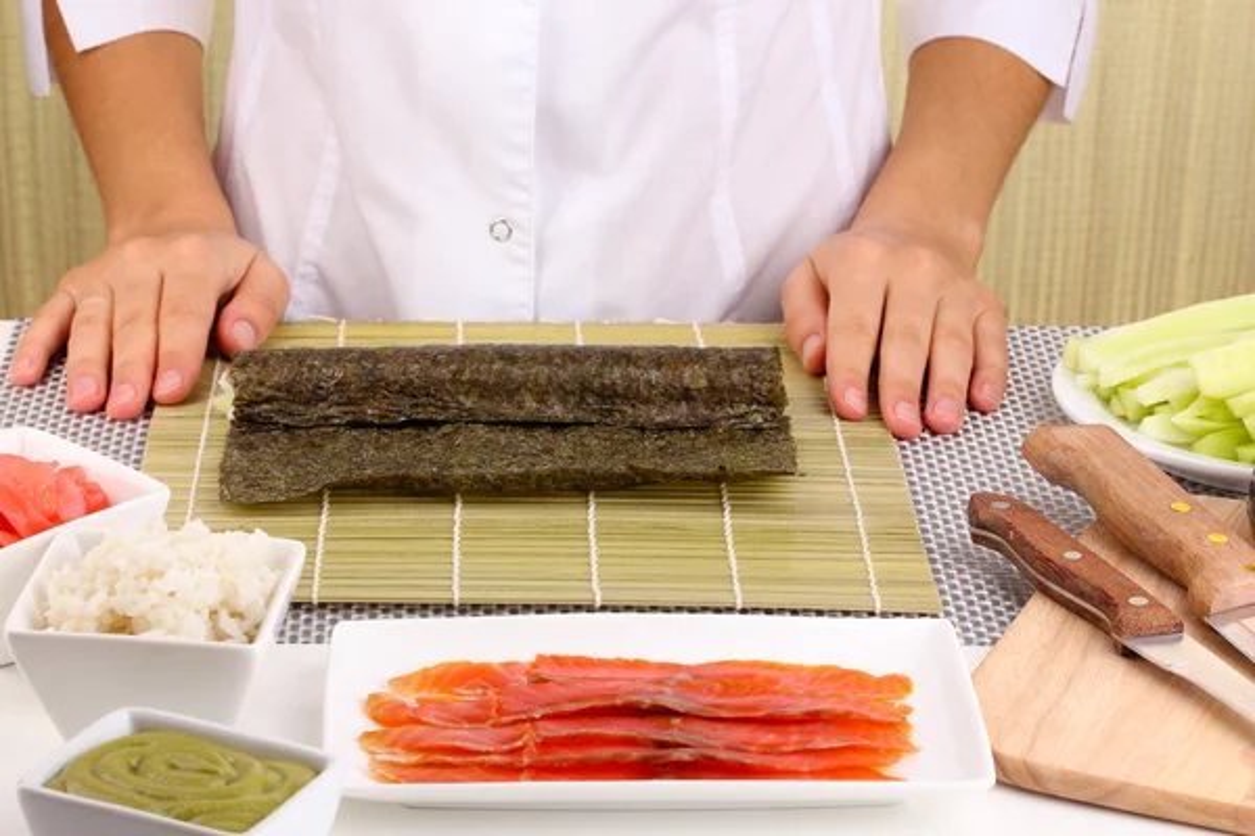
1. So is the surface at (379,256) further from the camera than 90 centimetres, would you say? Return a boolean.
True
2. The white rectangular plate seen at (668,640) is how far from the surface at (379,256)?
34.9 centimetres
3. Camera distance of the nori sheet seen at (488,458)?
96.8 centimetres
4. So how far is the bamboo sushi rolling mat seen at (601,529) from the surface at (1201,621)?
20.4 centimetres
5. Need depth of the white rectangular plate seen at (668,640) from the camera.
87.6 centimetres
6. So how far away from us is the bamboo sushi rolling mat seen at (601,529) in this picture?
95.7 centimetres
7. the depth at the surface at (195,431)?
101.7 centimetres
